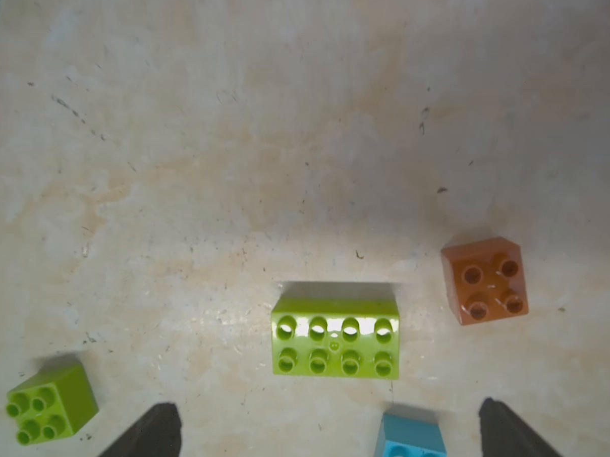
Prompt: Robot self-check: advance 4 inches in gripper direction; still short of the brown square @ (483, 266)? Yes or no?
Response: no

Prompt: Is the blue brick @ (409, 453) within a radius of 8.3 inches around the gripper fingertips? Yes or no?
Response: yes

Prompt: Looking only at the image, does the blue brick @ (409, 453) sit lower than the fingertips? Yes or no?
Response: Yes.

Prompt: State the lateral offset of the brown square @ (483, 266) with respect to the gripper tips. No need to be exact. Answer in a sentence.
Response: I'd say 3 inches to the right.

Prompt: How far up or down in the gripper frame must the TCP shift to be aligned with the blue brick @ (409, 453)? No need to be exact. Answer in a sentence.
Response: It's 4 inches down in the gripper's frame.

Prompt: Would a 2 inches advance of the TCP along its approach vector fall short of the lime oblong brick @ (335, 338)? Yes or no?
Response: yes

